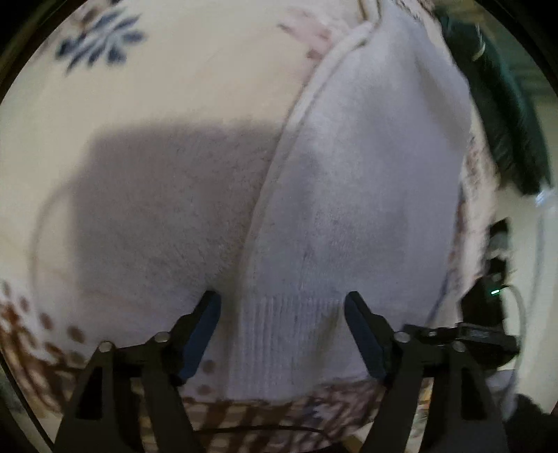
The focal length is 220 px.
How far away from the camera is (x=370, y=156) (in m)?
0.14

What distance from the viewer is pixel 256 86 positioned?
0.309 ft

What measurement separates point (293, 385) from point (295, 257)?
9.8 cm

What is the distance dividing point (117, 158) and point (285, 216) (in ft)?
0.29

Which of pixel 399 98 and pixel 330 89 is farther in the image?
pixel 399 98

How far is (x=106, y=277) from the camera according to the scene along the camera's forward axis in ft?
0.24

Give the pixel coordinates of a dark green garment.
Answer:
(502,115)

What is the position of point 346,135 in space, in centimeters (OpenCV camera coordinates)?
(4.4, -6.6, 12.4)

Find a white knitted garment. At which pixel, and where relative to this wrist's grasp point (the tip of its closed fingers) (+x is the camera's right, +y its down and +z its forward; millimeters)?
(359,195), offset (53, -62, 2)

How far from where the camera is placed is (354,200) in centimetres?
13.1

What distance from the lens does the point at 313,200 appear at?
0.384ft

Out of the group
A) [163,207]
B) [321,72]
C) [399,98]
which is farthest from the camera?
[399,98]

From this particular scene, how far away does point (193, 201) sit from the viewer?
0.09 meters

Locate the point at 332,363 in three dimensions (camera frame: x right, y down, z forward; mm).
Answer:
(41, 99, 142)

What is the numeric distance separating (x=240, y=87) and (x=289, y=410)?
0.743 ft

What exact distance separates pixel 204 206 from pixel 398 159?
0.16 m

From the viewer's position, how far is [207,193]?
0.09 meters

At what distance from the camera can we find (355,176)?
13.0 cm

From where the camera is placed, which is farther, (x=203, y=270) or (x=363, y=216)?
(x=363, y=216)
